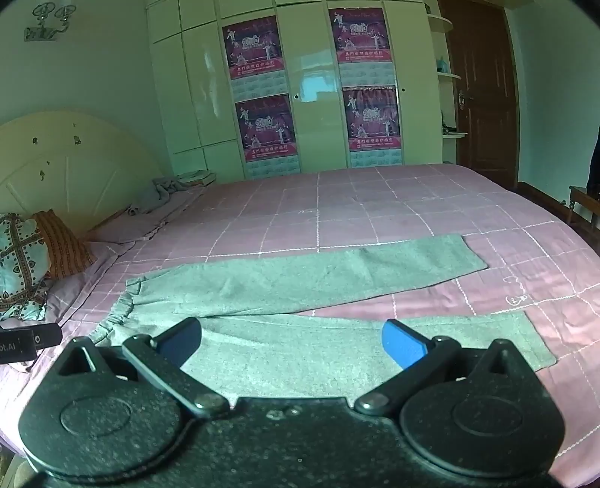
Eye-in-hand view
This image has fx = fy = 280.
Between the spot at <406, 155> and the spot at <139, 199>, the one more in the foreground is the spot at <139, 199>.
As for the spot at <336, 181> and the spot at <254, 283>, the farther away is the spot at <336, 181>.
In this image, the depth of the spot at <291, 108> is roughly 1.78 m.
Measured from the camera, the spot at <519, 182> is 2.33 m away.
